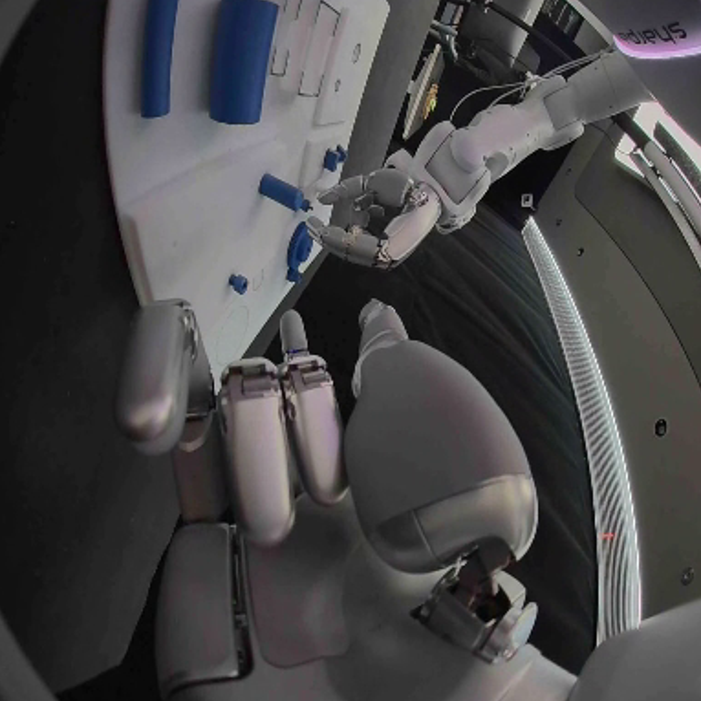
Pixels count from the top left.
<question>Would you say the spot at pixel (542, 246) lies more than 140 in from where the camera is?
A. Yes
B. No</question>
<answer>B</answer>
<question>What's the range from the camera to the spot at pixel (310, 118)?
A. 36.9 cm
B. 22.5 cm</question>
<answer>B</answer>
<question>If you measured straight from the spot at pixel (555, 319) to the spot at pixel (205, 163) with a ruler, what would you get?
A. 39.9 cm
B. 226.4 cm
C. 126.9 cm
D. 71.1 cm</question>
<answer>B</answer>
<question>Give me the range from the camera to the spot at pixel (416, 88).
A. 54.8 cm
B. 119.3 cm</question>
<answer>B</answer>
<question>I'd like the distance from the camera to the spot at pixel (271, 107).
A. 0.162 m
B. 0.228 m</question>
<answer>A</answer>
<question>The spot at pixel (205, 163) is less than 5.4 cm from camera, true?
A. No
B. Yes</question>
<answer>A</answer>
